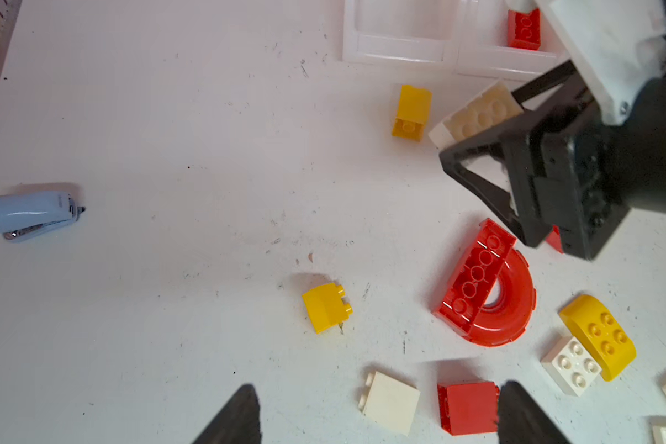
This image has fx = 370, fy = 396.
If you kept only the pixel columns with index above width / 2, would the red square brick at <469, 407> still be visible?
A) yes B) no
A
Should a person facing the camera turn right to look at the red square brick at <469, 407>?
A) no B) yes
A
